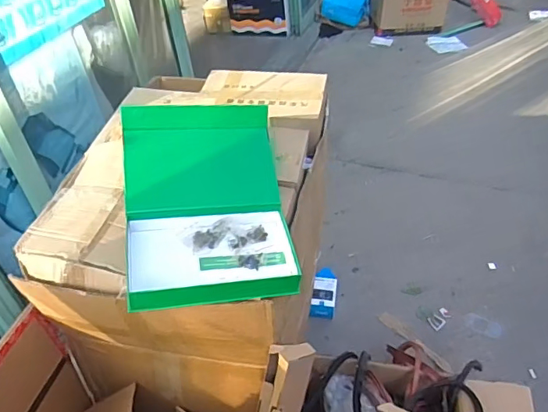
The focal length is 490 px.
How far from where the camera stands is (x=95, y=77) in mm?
1636

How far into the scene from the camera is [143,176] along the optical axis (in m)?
0.908

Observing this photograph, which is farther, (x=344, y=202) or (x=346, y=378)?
(x=344, y=202)

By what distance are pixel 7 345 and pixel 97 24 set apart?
113.2 cm

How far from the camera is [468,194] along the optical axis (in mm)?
1927

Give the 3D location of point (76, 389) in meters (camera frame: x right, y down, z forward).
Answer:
(-0.470, 0.438, 1.177)

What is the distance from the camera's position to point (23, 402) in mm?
992

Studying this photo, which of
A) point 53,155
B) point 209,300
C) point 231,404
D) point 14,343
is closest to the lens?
point 209,300

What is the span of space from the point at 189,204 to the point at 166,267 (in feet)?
0.434

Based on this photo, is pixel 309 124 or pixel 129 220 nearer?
pixel 129 220

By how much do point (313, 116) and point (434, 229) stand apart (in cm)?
93.7

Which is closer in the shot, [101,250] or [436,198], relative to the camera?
[101,250]

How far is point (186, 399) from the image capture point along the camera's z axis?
110.7cm

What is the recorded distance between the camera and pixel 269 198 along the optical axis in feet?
3.089

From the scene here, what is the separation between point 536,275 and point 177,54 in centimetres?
159.2

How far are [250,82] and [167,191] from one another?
522mm

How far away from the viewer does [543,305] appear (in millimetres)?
1672

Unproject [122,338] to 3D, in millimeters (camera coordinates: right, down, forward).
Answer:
(-311, 272, 1009)

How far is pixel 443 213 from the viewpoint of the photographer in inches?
76.03

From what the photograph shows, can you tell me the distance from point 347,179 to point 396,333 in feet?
2.677

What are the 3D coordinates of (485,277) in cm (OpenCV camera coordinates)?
(75.8, 25.3, 173.1)

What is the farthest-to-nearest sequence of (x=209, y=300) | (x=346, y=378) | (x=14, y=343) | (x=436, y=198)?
(x=436, y=198) > (x=346, y=378) > (x=14, y=343) > (x=209, y=300)

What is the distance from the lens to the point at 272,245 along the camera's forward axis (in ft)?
3.002
